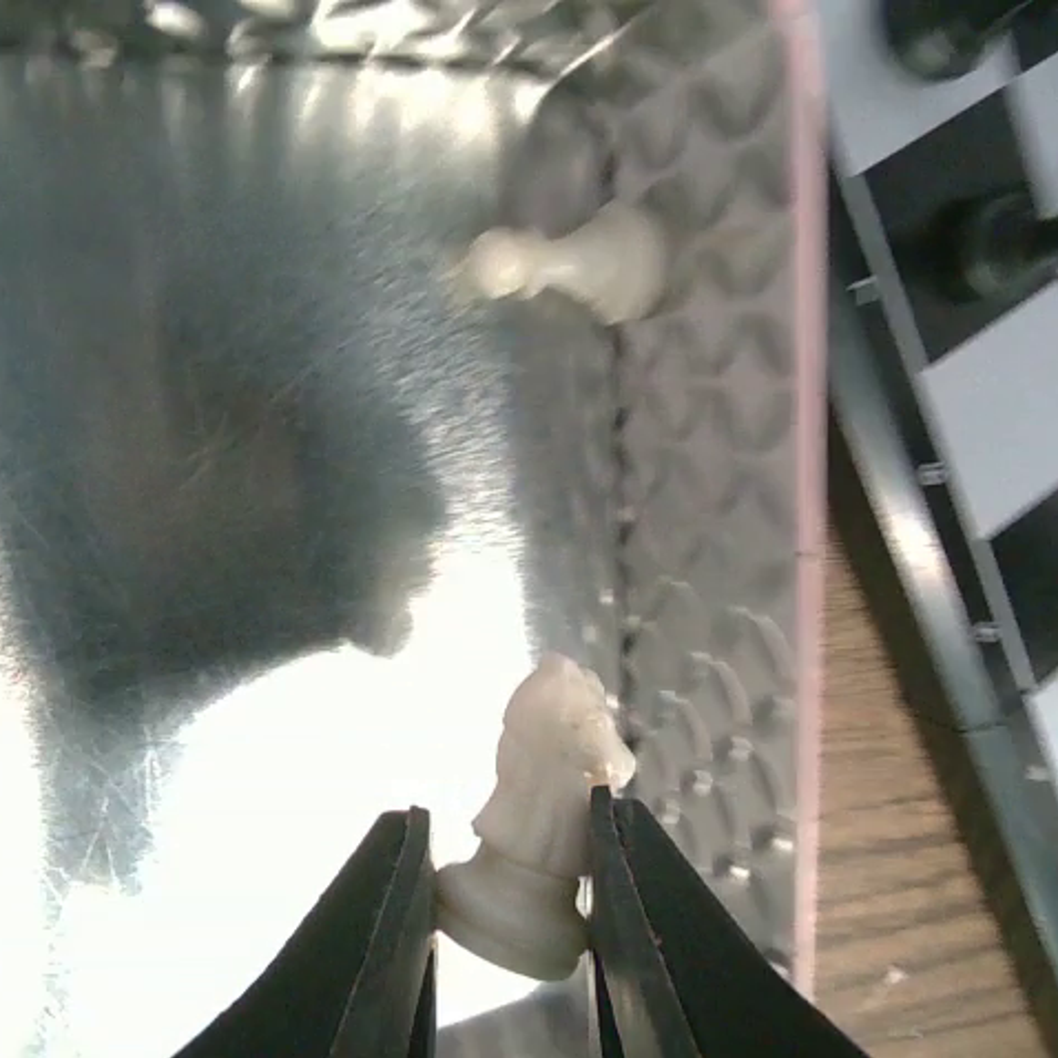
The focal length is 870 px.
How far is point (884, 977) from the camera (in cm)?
17.6
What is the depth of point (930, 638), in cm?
14.3
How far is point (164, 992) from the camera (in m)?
0.13
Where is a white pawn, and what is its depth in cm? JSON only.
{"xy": [505, 901], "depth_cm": 8.7}
